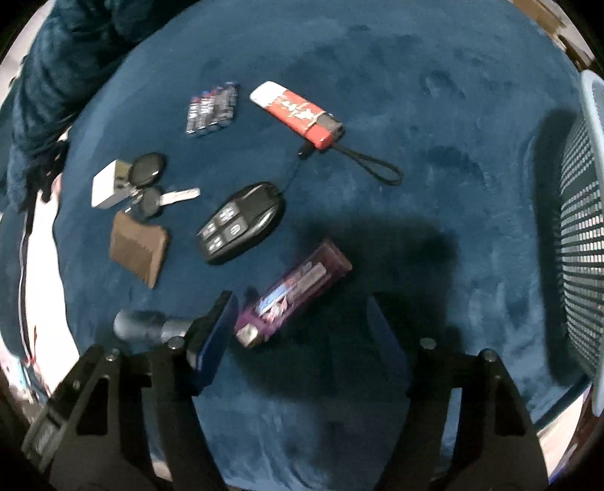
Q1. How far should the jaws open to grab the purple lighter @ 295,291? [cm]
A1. Approximately 1.9 cm.

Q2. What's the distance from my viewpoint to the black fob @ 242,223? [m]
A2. 0.135 m from the camera.

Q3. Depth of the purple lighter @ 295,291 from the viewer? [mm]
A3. Roughly 120 mm.

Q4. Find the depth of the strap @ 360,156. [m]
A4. Roughly 0.129 m from the viewpoint.

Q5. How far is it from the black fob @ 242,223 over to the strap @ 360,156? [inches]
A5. About 3.2 in, straight-line.

